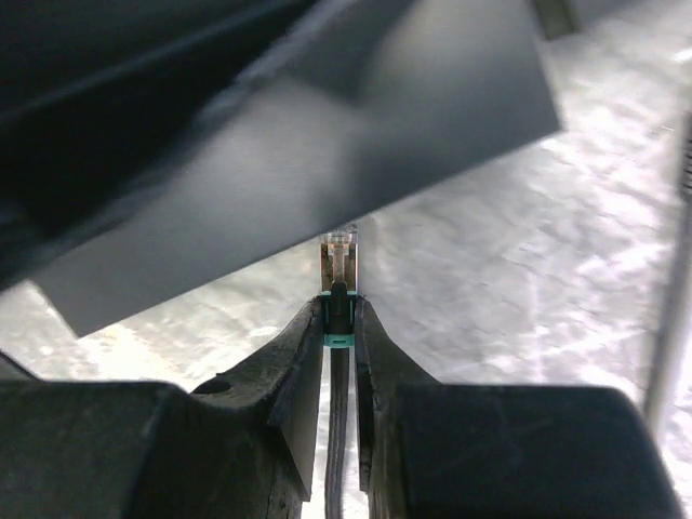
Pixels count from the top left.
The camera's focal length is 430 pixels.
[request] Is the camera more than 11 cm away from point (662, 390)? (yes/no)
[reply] Yes
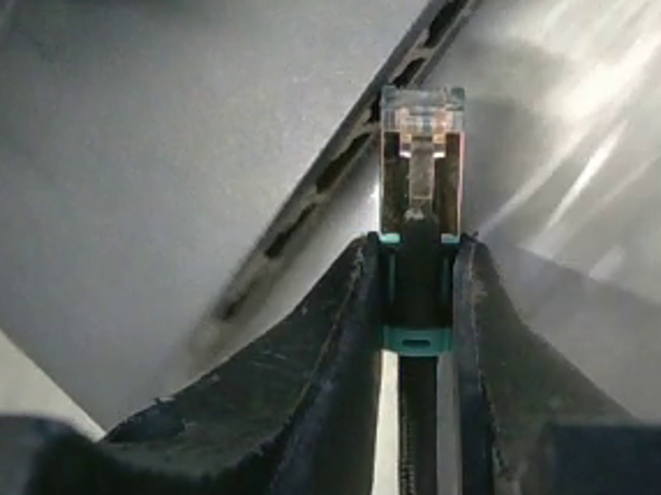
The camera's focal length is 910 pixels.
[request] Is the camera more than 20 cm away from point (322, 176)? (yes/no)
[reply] No
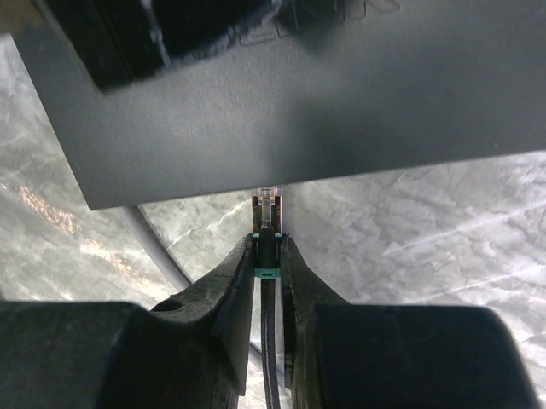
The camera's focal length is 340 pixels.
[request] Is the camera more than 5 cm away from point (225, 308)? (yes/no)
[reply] Yes
